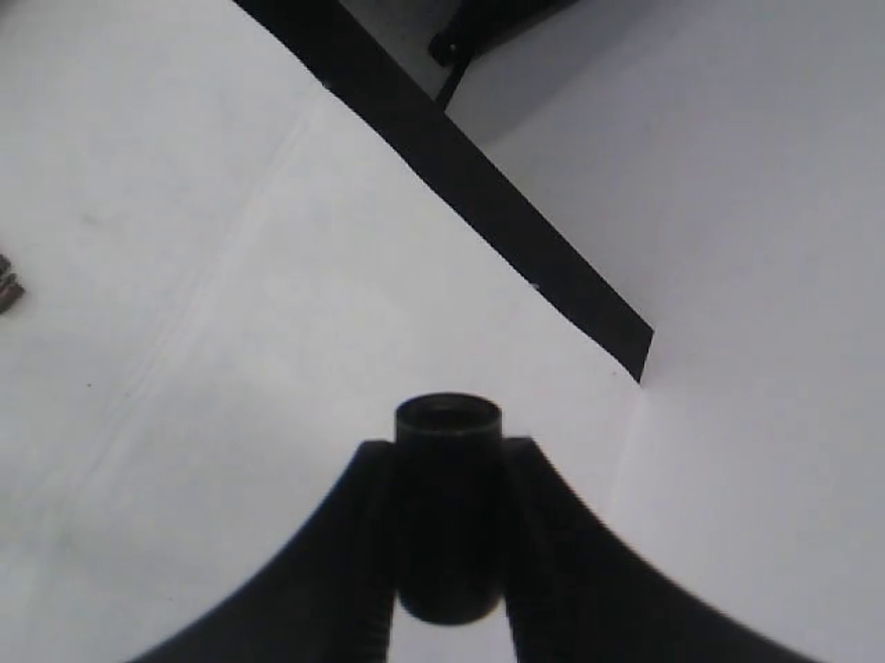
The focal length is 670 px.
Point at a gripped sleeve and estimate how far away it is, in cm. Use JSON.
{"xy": [445, 531], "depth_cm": 11.0}
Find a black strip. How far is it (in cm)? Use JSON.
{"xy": [457, 181], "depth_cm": 50.6}
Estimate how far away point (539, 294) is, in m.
0.552
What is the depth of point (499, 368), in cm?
51.1
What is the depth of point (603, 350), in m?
0.596
